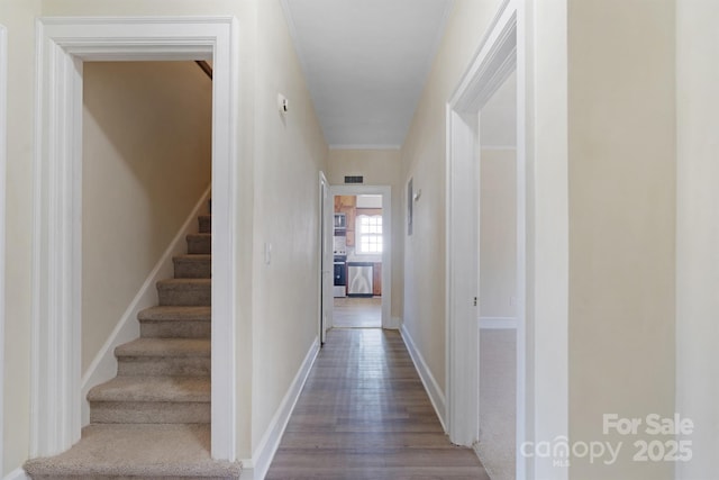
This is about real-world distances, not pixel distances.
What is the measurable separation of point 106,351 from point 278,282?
113 cm

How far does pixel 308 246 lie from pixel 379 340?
6.07 ft

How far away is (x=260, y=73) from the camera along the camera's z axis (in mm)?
1725

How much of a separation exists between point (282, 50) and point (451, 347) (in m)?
2.19

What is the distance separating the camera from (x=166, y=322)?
7.99ft

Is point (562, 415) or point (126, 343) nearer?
point (562, 415)

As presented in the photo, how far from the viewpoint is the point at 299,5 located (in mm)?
2189

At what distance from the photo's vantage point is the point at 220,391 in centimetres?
163

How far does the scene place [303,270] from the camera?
127 inches

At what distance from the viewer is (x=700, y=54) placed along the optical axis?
87 centimetres

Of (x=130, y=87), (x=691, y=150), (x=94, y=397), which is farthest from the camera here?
(x=130, y=87)

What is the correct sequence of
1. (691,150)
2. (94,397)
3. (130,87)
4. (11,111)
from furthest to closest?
(130,87) → (94,397) → (11,111) → (691,150)

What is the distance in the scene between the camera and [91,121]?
2092 millimetres

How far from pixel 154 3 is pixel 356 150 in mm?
3739

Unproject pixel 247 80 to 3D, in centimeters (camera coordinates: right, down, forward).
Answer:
(-54, -77, 167)

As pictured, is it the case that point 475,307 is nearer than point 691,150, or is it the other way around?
point 691,150

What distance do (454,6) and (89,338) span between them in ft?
9.66

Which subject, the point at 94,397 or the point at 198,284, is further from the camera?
the point at 198,284

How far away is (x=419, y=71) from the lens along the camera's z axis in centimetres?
302

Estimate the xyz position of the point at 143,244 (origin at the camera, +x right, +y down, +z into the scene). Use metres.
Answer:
(-1.62, 0.03, 2.59)

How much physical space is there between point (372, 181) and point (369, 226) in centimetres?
446

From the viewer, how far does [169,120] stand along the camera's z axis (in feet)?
9.62

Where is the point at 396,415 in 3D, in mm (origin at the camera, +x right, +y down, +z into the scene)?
(263, 1262, 2490)
